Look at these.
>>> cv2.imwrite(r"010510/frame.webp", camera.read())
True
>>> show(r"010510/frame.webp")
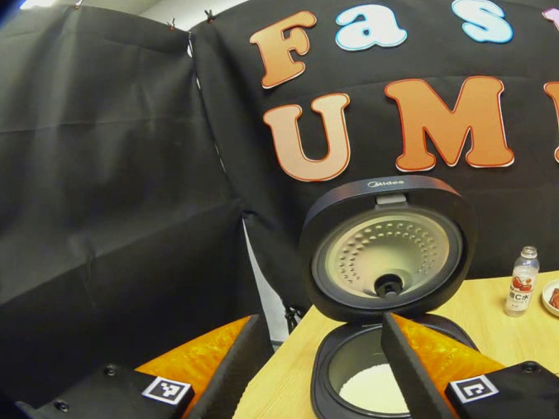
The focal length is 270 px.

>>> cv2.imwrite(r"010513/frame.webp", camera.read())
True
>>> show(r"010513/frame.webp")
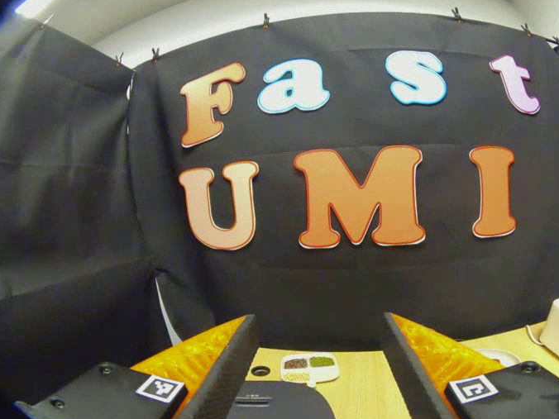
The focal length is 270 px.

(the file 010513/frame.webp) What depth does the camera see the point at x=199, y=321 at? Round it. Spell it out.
one hundred six centimetres
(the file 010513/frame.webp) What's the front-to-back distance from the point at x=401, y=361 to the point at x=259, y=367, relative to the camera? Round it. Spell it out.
fifty-six centimetres
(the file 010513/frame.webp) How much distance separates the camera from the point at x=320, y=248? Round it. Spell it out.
seventy-five centimetres
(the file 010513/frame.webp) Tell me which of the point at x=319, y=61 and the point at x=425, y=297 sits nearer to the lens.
the point at x=425, y=297
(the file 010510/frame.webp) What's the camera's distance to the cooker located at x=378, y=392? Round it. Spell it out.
thirty centimetres
